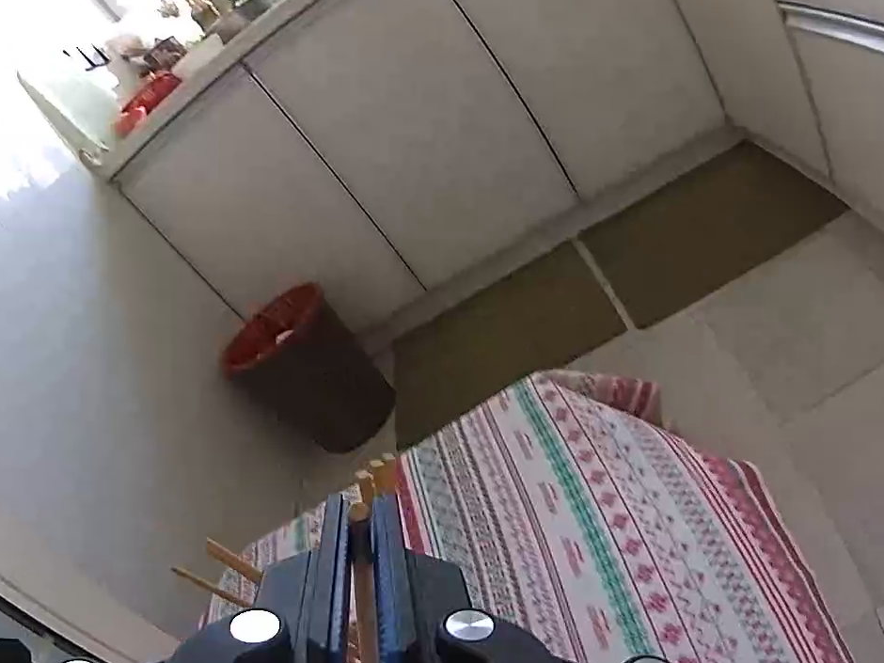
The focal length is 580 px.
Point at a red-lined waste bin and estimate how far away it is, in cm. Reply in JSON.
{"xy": [296, 358], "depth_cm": 109.1}
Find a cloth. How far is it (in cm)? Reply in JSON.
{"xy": [589, 528], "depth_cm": 45.1}
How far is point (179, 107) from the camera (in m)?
1.045
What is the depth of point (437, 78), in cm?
100.9
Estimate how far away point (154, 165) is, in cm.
113.3
